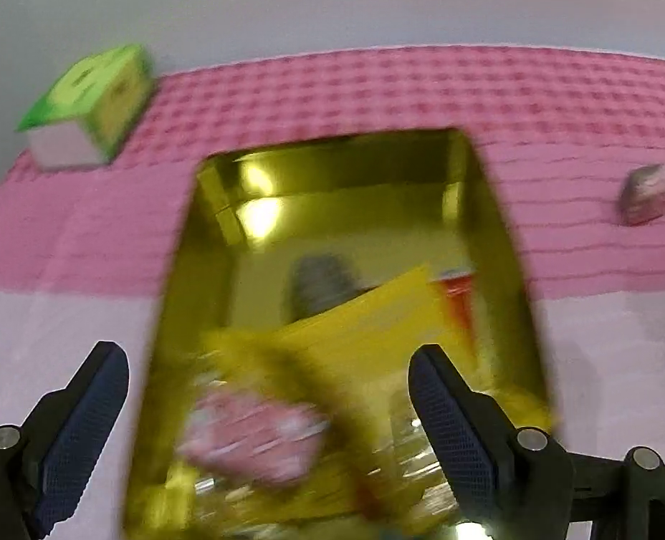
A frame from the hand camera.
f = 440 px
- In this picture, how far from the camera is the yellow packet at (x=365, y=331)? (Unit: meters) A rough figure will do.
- Somewhere near 0.17 meters.
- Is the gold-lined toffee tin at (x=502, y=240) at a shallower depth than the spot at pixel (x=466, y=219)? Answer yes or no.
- Yes.
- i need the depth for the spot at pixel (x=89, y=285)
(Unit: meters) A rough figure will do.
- About 0.28 meters.
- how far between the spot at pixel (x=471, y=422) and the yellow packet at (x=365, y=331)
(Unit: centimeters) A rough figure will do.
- Roughly 9 centimeters.
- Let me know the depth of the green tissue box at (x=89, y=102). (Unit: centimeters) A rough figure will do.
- Its depth is about 32 centimeters.
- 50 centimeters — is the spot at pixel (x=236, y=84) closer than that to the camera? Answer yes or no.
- Yes.
